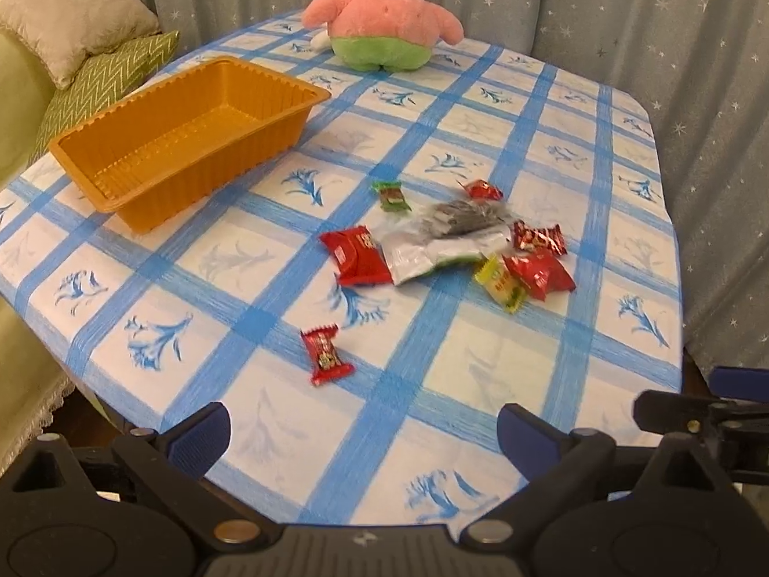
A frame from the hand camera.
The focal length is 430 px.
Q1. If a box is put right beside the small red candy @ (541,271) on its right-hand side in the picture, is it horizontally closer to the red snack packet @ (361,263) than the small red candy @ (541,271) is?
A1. no

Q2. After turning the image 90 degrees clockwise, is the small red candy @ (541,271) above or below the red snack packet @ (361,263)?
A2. below

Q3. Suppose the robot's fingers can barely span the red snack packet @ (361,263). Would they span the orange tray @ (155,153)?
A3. no

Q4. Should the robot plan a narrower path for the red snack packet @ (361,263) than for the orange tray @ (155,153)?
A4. yes

